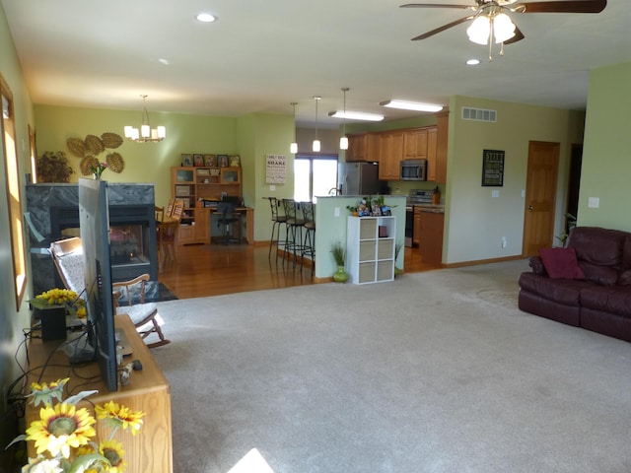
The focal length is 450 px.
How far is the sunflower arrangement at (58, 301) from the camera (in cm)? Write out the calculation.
Opposite edges: (30, 300), (86, 311)
Real size ≈ 27.9 cm
Apparent size = √((86 - 30)² + (311 - 300)²) = 57 px
Distance = focal length × real size / apparent size = 450 × 27.9 / 57 = 220.3 cm
